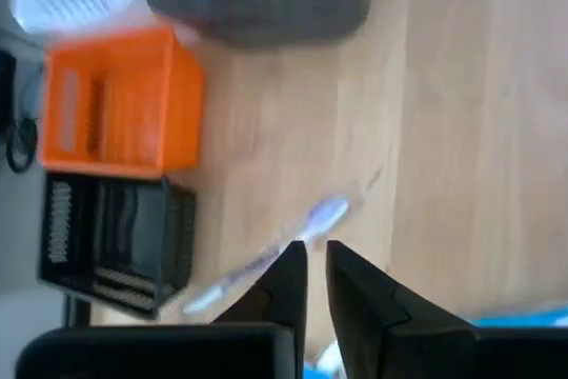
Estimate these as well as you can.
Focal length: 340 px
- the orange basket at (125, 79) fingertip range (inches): 12
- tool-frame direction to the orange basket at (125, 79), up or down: up
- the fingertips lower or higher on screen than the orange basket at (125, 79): lower
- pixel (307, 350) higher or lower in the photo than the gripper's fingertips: lower
